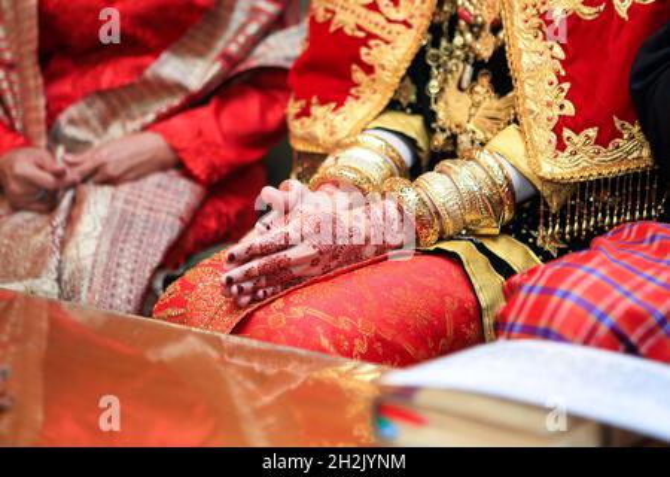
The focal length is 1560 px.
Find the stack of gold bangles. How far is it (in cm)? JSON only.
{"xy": [457, 197], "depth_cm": 145.2}
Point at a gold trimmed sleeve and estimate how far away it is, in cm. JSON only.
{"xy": [523, 166], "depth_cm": 146.3}
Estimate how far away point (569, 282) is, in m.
1.196
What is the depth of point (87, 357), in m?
1.226
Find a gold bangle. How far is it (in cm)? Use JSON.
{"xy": [499, 181], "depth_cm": 146.3}
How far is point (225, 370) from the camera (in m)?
1.183
